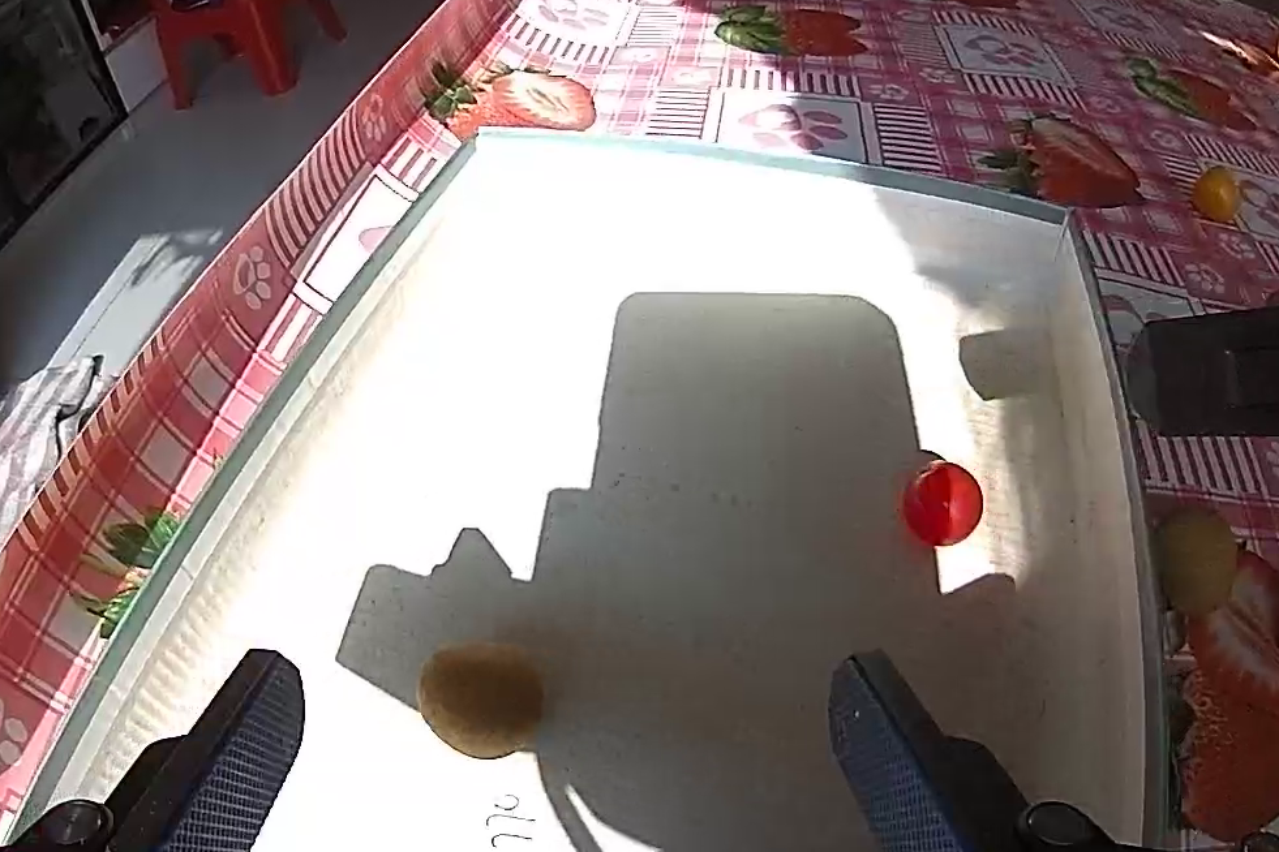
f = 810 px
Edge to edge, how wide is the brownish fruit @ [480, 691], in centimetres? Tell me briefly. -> Around 2.5 centimeters, I'd say.
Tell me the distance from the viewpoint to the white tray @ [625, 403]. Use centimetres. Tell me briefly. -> Looks like 21.8 centimeters.
